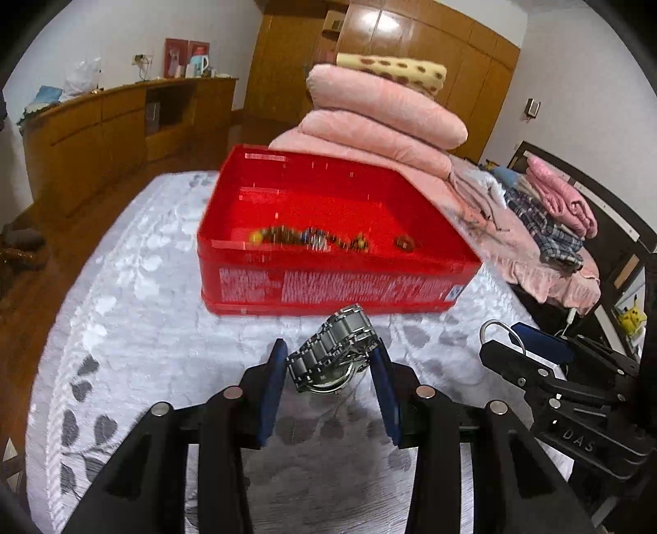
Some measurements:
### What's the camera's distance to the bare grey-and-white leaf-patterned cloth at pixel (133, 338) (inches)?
I'd say 5.6 in.

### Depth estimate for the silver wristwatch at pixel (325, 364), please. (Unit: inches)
I'd say 4.2 in.

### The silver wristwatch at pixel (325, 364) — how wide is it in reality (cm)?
About 2.7 cm across.

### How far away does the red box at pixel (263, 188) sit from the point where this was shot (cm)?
It's about 34.1 cm away.

